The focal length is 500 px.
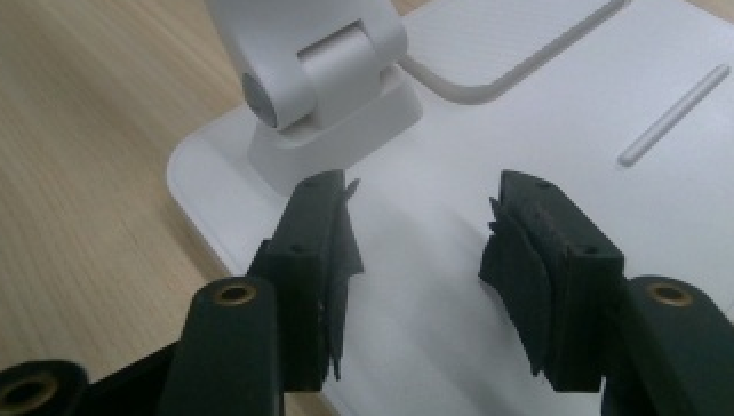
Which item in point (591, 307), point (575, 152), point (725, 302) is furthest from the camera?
point (575, 152)

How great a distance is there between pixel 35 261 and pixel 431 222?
105mm

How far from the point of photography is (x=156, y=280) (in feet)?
0.425

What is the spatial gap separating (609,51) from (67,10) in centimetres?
20.9

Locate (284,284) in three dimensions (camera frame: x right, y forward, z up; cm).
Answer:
(-1.2, 7.1, -1.1)

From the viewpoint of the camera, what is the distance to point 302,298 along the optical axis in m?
0.071

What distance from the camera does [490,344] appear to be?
101 millimetres

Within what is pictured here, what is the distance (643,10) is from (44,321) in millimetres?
197

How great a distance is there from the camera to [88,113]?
0.546 ft

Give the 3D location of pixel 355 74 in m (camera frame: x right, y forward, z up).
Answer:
(-0.003, 0.113, 0.031)

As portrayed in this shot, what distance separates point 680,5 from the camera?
160 mm

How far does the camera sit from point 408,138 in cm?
13.1

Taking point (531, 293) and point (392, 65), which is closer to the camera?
point (531, 293)

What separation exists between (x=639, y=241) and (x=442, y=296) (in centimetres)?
4.8

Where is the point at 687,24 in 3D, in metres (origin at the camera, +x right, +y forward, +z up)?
(0.104, 0.155, 0.060)

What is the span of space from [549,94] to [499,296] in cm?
6.4

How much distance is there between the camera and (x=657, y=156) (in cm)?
12.6

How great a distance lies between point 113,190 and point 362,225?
3.14 inches

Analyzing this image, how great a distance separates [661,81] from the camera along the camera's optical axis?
14.1cm

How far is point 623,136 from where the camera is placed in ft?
0.427

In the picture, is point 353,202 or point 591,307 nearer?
point 591,307

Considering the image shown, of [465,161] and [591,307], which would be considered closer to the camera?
[591,307]

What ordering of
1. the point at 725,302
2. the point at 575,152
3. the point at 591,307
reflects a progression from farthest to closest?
the point at 575,152 → the point at 725,302 → the point at 591,307
